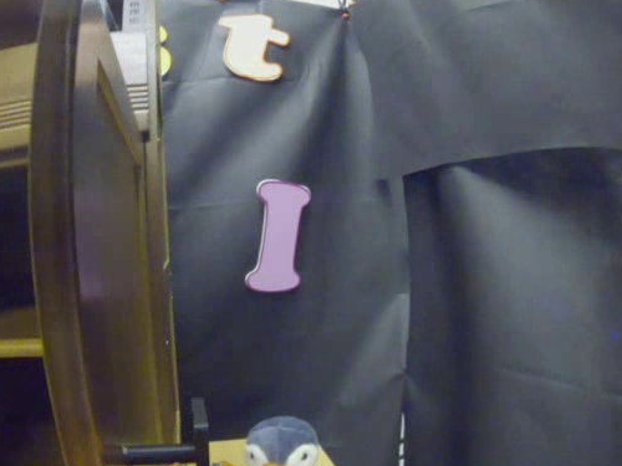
- Estimate the distance from the camera to the spot at pixel <297, 333>. (in cm) Answer in a sentence.
- The distance from the camera to the spot at pixel <297, 333> is 98.9 centimetres.
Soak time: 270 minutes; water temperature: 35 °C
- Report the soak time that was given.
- 270 minutes
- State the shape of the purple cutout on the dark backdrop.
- Like a capital letter I
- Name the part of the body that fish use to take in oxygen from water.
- Most fish use their gills to take in oxygen from water.
- From the camera's point of view, which is nearer: the little plush penguin @ <289, 464> or the spot at pixel <213, 388>? Answer in a sentence.
- Looking at the little plush penguin @ <289, 464> and the spot at pixel <213, 388>, what sits nearer the lens is the little plush penguin @ <289, 464>.
- How long would a straight line from the little plush penguin @ <289, 464> to the spot at pixel <317, 341> be (cm)? Answer in a sentence.
- The little plush penguin @ <289, 464> and the spot at pixel <317, 341> are 58.6 centimetres apart.
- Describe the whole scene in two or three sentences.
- A dark, creased covering hangs across most of the view, with a white letter-like cutout near the top and a purple one below it. On the left is a brown wooden piece of furniture with a curved edge. At the bottom, the top of a blue-grey and white plush toy's head peeks into view near a black bar-like object.
